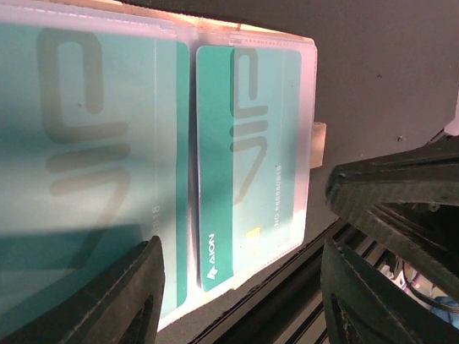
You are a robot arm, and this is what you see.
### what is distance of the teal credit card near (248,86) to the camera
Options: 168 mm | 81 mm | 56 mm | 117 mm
117 mm

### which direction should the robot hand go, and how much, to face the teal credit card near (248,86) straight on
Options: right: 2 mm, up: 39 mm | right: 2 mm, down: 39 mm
right: 2 mm, up: 39 mm

